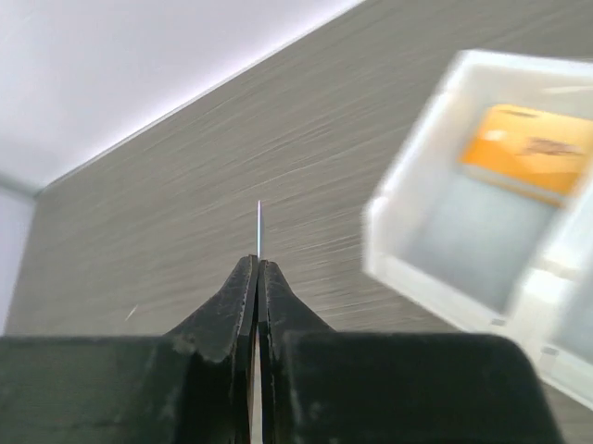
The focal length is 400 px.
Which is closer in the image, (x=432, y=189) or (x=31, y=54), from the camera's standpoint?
(x=432, y=189)

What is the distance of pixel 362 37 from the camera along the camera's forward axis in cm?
47.3

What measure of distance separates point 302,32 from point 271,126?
5.48 inches

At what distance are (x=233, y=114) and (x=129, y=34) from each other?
0.590ft

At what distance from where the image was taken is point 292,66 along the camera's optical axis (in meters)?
0.53

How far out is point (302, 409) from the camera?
31mm

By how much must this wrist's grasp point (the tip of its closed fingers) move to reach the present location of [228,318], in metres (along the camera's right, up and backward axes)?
(0.000, -0.004, 0.062)

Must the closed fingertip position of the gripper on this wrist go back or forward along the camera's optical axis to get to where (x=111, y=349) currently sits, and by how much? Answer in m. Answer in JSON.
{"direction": "back", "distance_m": 0.116}

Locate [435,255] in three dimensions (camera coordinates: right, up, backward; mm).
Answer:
(114, -28, -341)

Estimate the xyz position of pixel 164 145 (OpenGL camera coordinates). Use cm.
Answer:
(-21.7, 12.5, -63.9)

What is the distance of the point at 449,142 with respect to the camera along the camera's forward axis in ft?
1.07

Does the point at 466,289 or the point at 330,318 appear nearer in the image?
the point at 466,289

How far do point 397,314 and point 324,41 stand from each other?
350mm

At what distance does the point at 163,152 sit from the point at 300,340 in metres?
0.65

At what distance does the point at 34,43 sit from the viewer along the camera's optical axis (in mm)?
539

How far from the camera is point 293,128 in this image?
0.49 metres

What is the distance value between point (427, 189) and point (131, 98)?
52.9 centimetres

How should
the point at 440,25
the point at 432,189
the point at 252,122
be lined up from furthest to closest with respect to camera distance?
1. the point at 252,122
2. the point at 440,25
3. the point at 432,189

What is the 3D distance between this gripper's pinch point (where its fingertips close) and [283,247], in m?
0.29

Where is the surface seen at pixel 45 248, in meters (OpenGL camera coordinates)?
(-0.505, -0.053, -0.764)

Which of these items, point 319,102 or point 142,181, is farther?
point 142,181

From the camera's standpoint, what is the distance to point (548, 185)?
0.29 metres

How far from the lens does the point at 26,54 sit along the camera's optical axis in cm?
55.4

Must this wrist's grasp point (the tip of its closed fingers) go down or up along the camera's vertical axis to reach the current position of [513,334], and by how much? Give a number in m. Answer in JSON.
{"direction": "down", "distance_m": 0.050}

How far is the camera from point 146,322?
51.8cm

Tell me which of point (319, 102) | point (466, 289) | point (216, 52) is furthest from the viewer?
point (216, 52)

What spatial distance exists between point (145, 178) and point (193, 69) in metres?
0.19
